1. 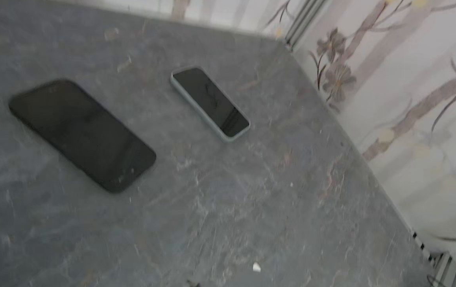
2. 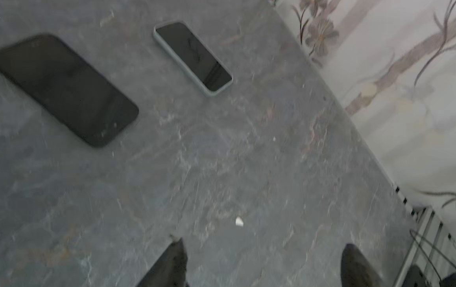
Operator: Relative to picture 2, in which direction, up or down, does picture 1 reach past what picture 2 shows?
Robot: Up.
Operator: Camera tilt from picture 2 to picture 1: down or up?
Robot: Up.
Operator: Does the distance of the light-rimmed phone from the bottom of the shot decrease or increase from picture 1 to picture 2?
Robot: Increase.
